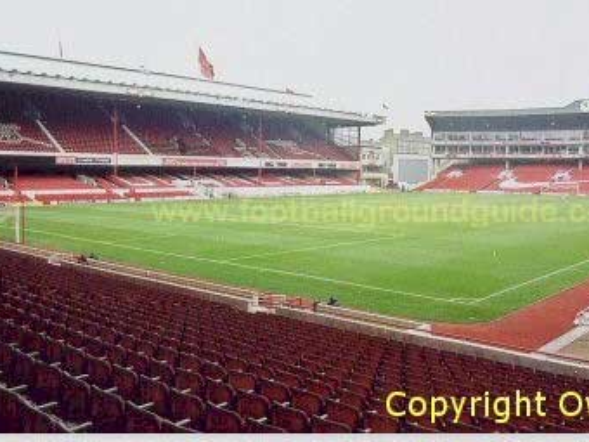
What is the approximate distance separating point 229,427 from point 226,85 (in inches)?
2416

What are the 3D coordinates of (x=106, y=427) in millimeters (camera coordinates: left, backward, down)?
(1541, -5958, 1698)

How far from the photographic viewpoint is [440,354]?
439 inches

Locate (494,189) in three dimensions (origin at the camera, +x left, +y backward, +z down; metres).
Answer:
(-21.25, -73.82, -3.32)

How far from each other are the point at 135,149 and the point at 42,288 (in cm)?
4513

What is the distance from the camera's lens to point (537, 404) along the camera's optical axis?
741 cm

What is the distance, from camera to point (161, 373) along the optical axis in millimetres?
7414

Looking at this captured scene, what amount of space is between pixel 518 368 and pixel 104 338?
19.4 ft

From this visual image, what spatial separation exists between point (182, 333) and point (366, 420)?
14.2 feet

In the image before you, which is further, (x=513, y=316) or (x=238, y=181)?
(x=238, y=181)

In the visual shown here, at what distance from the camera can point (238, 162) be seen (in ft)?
207

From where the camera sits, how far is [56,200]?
4653cm

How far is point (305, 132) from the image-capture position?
7856 centimetres

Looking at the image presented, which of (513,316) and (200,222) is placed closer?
(513,316)

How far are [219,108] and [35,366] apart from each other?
186 ft

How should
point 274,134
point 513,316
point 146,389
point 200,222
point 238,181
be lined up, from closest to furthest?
point 146,389, point 513,316, point 200,222, point 238,181, point 274,134

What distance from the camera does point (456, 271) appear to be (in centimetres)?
2087

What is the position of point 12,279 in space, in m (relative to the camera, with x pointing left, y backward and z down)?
(5.37, -14.00, 1.13)

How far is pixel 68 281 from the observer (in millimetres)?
15194

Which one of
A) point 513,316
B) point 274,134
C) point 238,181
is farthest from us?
point 274,134

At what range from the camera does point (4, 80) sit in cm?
4648

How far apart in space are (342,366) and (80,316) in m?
4.00

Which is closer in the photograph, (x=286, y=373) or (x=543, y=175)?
(x=286, y=373)
